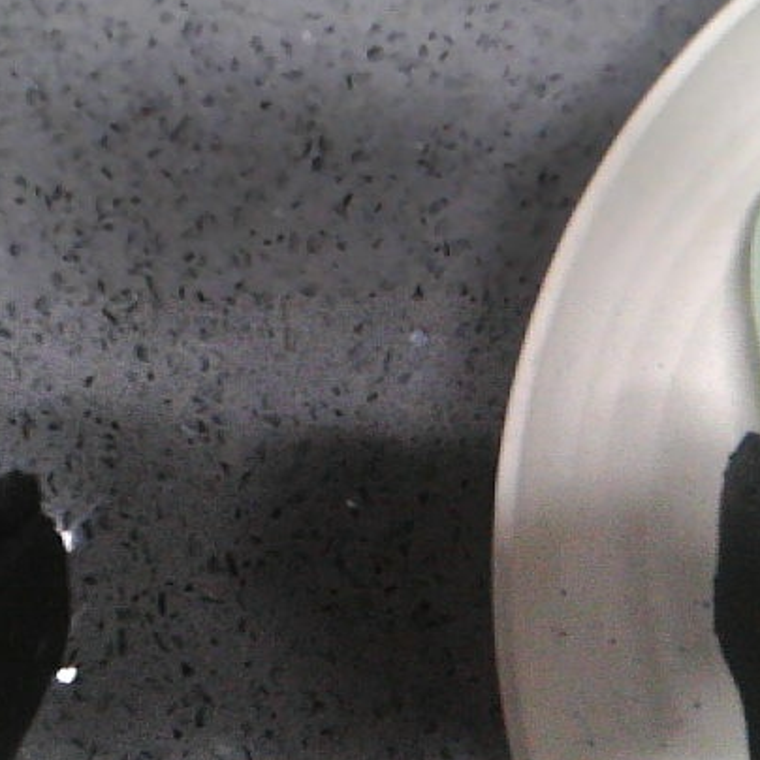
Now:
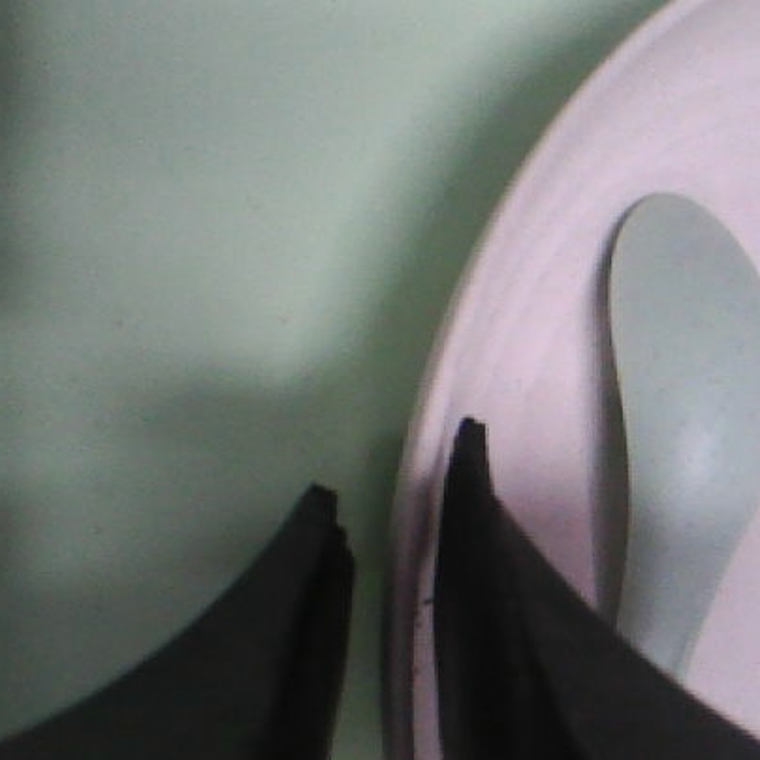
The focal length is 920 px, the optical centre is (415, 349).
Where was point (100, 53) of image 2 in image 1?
out of view
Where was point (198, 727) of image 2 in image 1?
on the gripper
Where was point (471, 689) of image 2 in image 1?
on the gripper
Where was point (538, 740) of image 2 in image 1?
on the gripper
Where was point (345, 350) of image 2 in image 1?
out of view
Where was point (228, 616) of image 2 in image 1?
on the gripper
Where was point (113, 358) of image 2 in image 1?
out of view
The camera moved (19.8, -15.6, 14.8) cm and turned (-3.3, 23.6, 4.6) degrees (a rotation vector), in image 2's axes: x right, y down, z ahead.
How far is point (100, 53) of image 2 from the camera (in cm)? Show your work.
In image 1: out of view, so can't triangulate
Depth ≈ 12.0 cm
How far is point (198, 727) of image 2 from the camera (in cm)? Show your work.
In image 1: it moves with the camera, so can't triangulate
Depth ≈ 6.7 cm
